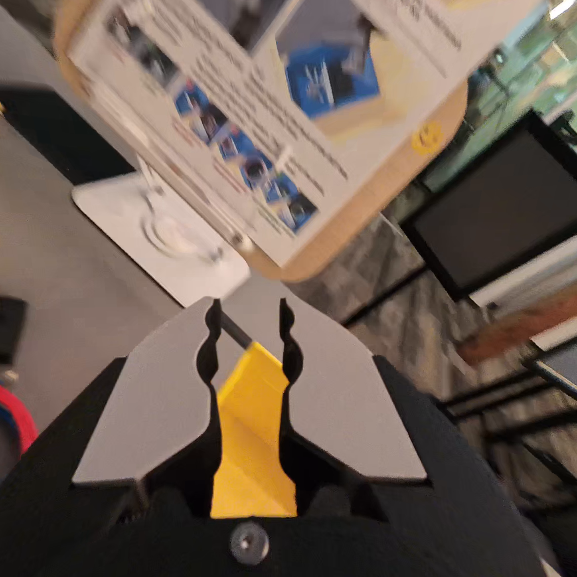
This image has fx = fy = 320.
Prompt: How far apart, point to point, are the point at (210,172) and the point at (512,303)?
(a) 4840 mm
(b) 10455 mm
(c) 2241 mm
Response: (a)

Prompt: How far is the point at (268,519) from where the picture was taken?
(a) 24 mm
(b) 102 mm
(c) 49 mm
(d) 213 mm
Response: (c)

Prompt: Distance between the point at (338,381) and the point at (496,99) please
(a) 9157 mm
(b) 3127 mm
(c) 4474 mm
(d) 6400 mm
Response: (d)

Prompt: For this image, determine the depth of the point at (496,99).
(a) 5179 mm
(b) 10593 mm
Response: (a)

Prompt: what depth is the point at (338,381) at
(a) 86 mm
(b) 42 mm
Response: (a)

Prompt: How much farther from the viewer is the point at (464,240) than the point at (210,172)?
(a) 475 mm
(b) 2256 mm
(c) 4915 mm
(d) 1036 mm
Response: (a)

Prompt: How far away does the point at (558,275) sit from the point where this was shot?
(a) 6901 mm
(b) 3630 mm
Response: (b)

